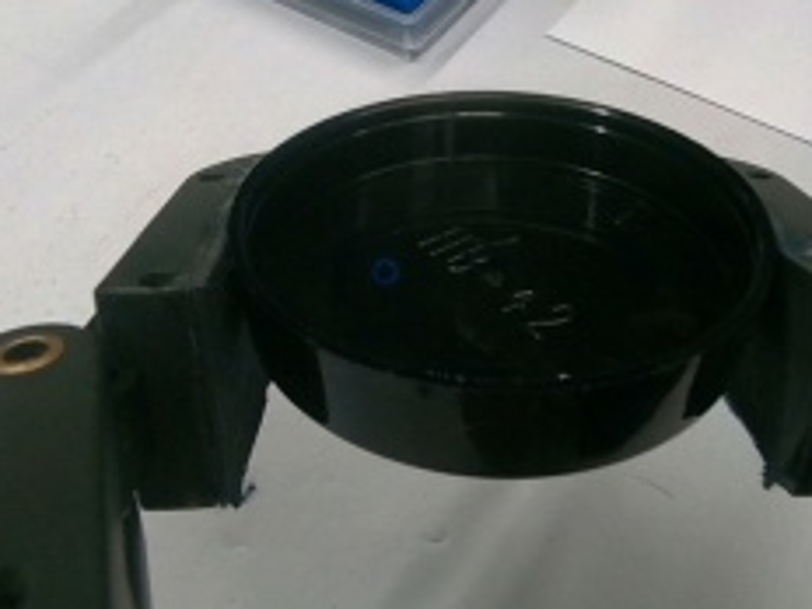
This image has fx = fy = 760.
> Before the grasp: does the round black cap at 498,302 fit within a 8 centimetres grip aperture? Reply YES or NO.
YES
